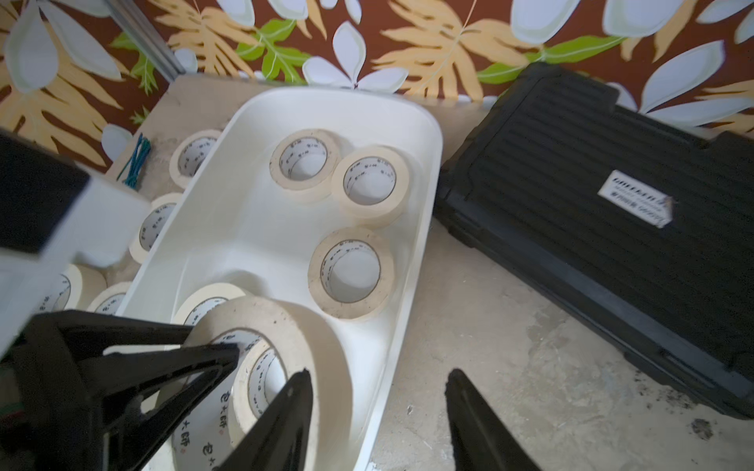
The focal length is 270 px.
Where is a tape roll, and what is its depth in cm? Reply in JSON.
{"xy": [352, 265], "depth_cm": 38.7}
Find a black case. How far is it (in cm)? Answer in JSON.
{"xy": [658, 288], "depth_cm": 25.9}
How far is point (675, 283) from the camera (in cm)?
25.9
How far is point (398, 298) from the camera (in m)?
0.358
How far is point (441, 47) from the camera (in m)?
0.438
